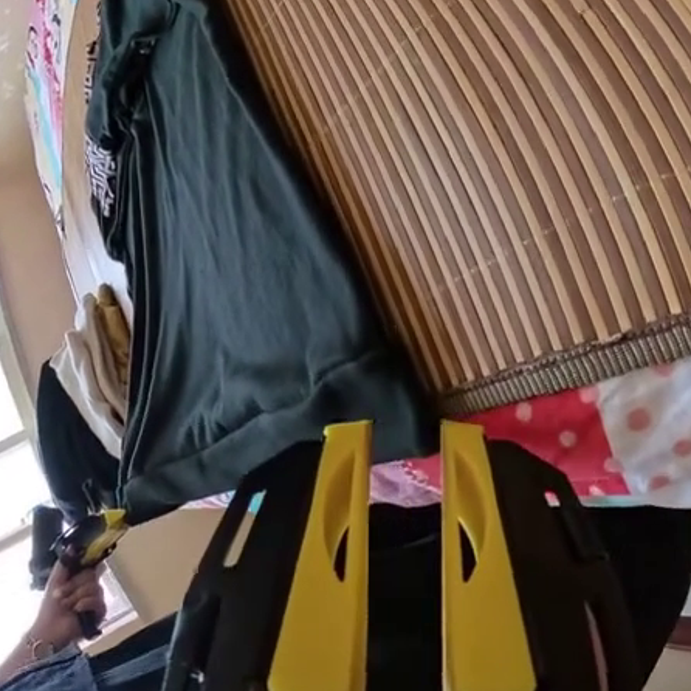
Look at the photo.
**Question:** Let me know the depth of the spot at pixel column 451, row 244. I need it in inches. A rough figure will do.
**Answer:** 7 inches or so.

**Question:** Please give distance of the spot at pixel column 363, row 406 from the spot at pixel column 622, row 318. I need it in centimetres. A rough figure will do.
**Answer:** They're about 12 centimetres apart.

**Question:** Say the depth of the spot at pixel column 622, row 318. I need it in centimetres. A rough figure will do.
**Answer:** Around 12 centimetres.

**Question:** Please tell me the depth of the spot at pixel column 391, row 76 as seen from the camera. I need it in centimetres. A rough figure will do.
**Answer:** Somewhere near 17 centimetres.

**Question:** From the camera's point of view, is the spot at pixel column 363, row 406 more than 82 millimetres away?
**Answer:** yes

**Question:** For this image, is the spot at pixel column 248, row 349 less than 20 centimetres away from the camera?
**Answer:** no

